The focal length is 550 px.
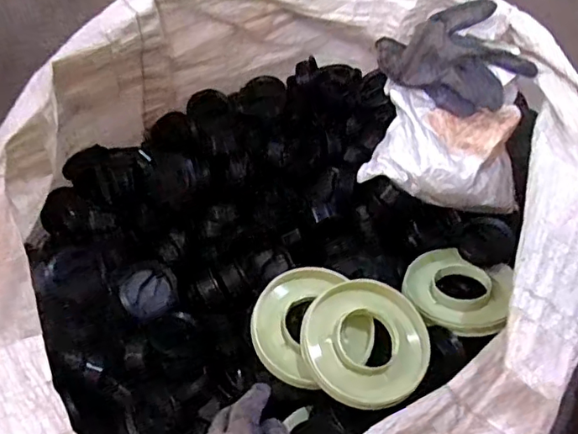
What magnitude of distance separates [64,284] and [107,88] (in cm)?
23.8

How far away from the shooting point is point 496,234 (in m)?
0.694

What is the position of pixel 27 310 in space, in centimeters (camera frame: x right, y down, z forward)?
(-27.4, 9.8, 56.5)

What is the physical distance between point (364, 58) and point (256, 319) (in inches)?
17.98

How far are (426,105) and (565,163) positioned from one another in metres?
0.182

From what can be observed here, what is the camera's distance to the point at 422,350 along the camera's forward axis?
57.7 centimetres

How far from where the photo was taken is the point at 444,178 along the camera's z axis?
0.656 m

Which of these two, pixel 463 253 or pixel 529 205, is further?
pixel 463 253

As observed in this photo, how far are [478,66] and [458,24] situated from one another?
55mm

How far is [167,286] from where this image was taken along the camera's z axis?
2.168 feet

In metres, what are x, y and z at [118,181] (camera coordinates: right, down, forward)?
(-0.215, -0.045, 0.683)

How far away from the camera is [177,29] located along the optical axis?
0.655 metres

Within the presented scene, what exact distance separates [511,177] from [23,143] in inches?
22.74

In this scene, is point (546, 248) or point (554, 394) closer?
point (554, 394)

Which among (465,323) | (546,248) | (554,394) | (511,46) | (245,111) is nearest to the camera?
(554,394)

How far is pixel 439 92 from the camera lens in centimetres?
69.8

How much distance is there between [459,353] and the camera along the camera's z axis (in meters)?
0.581

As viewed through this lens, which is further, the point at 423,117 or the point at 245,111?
the point at 245,111

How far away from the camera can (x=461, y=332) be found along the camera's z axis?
1.943 ft

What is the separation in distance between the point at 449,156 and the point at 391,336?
0.746ft

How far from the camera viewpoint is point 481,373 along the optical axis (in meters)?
0.518

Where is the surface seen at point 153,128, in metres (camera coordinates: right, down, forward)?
(-0.196, -0.128, 0.785)

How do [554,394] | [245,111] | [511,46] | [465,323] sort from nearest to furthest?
[554,394], [465,323], [511,46], [245,111]
